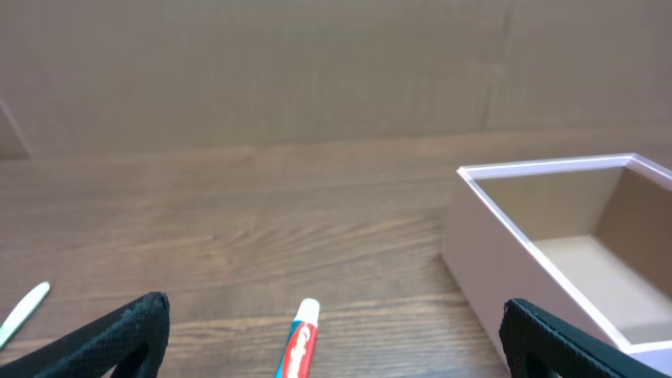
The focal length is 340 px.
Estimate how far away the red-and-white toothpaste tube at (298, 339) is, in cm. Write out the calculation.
Physical size ≈ 2.0 cm
Endpoints: (289, 336), (314, 345)
Size in pixels = √((314 − 289)² + (345 − 336)²) = 27 px
Depth = focal length × physical size ÷ size in pixels = 340 × 2.0 ÷ 27 = 25.2 cm
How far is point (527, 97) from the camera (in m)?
0.627
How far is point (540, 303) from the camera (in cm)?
21.5
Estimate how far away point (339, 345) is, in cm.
27.7
